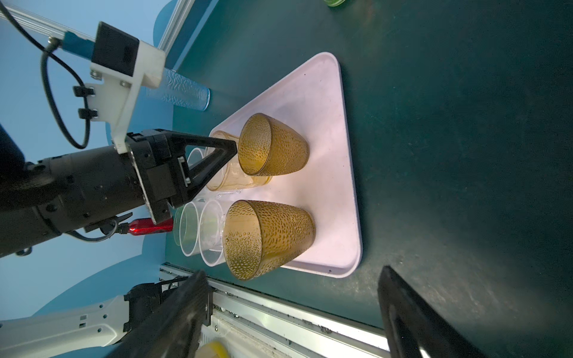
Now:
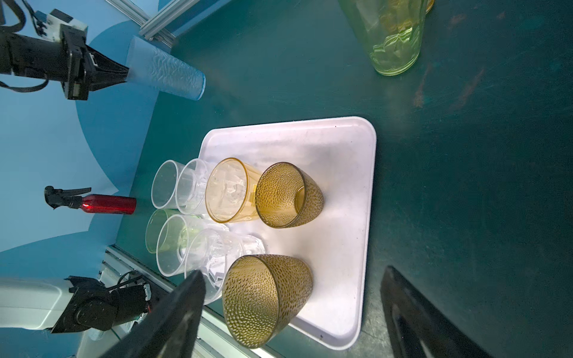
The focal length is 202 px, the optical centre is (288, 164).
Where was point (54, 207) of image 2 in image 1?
[108, 235]
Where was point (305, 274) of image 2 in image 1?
[300, 215]
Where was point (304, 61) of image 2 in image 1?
[270, 33]
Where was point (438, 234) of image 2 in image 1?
[417, 127]
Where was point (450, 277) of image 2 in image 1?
[437, 163]
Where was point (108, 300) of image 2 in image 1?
[156, 296]
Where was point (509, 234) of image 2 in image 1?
[487, 91]
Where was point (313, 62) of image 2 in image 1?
[277, 30]
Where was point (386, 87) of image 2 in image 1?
[339, 16]
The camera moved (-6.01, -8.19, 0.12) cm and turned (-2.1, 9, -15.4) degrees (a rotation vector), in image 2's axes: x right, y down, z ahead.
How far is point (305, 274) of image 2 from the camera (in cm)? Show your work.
Match in image 1: (300, 215)
Lens distortion: small, but non-square pixels can throw off triangulation
Depth by eye ≈ 25.1 cm
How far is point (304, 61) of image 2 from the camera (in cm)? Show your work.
Match in image 1: (270, 33)
Lens distortion: small, but non-square pixels can throw off triangulation
Depth by eye ≈ 37.9 cm
